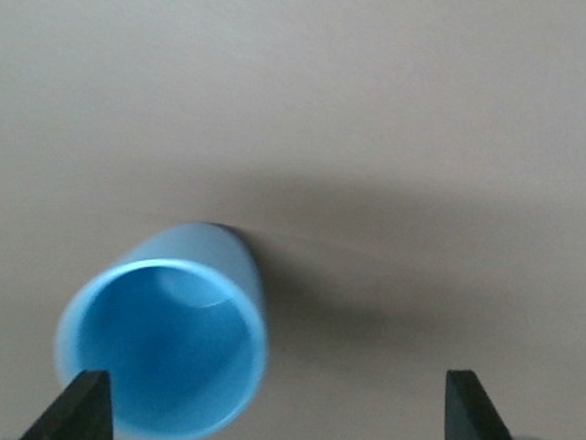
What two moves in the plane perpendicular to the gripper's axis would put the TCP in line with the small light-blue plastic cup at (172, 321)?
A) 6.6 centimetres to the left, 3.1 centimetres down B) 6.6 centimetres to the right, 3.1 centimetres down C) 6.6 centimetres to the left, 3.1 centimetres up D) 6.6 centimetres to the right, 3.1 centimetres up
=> A) 6.6 centimetres to the left, 3.1 centimetres down
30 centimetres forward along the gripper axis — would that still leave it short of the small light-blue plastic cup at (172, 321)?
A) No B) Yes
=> A) No
